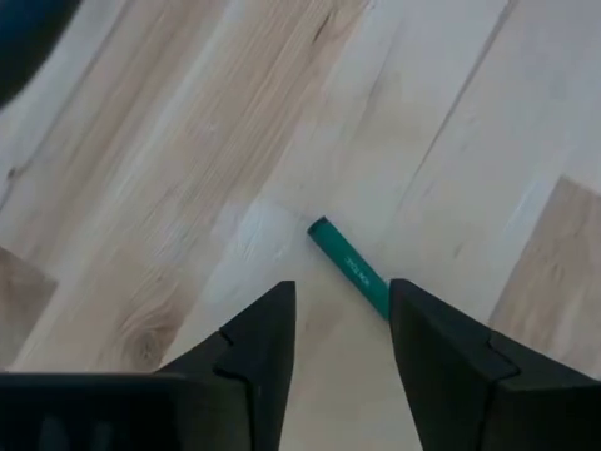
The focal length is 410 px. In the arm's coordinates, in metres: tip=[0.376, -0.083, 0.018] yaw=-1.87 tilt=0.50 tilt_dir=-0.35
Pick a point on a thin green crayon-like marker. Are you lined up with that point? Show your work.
Thin green crayon-like marker: at (349, 266)
Where the gripper would land: (336, 298)
Gap right in the image ≈ 0.004 m
Gap up in the image ≈ 0.011 m
Image right, in the arm's axes = (cos(yaw), sin(yaw)) = (cos(-1.87), sin(-1.87)) = (-0.295, -0.956)
Image up, in the arm's axes = (-sin(yaw), cos(yaw)) = (0.956, -0.295)
Move = gap right × image right + gap up × image up = 0.004 × (-0.295, -0.956) + 0.011 × (0.956, -0.295) = (0.009, -0.007) m
Target = tip + move = (0.376, -0.083) + (0.009, -0.007) = (0.385, -0.090) m
Length of the move = √(0.009² + (-0.007)²) = 0.011 m
Lined up (within 0.02 m)? 0.011 < 0.02, so yes
